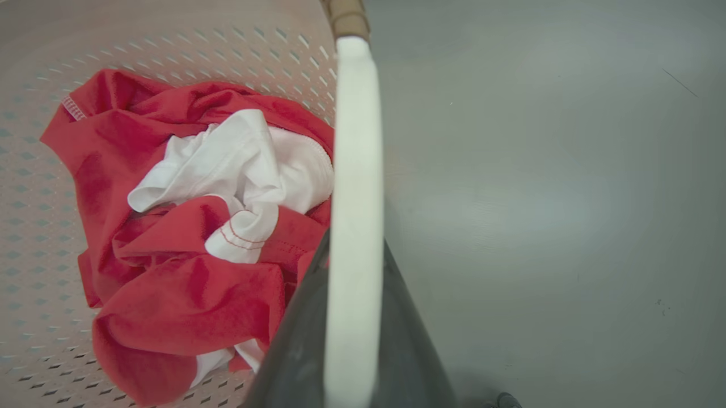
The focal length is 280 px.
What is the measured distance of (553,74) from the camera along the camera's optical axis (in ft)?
0.939

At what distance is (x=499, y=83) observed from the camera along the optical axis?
289 mm

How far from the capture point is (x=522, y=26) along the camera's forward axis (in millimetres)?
287

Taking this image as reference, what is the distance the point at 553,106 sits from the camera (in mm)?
290

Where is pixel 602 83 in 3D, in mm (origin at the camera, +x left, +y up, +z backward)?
(-254, 152, -288)

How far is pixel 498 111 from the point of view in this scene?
0.292 m

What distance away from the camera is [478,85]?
29.2cm

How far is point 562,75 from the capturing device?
286 millimetres

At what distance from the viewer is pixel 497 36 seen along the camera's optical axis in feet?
0.945

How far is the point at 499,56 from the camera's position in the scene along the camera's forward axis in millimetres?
288
